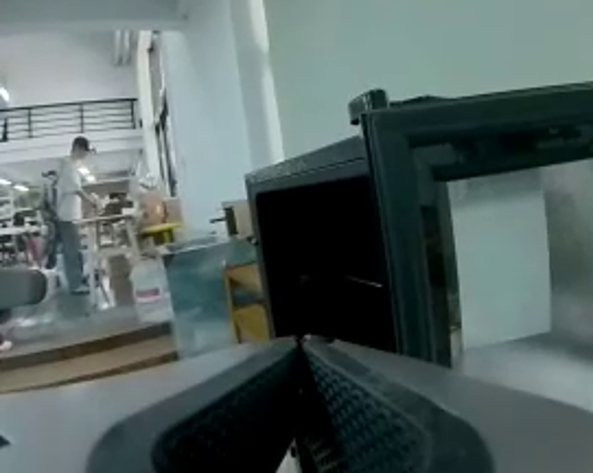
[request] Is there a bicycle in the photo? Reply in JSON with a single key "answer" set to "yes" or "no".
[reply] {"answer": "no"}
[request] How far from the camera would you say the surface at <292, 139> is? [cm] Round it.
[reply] 182
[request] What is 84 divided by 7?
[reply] 12
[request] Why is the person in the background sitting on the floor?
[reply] They aren't; they're standing.
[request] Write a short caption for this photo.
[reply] Gripper facing an open dark appliance
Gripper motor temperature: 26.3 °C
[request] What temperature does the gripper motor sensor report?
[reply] 26.3 °C
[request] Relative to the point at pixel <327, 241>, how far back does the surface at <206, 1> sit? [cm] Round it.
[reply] 152
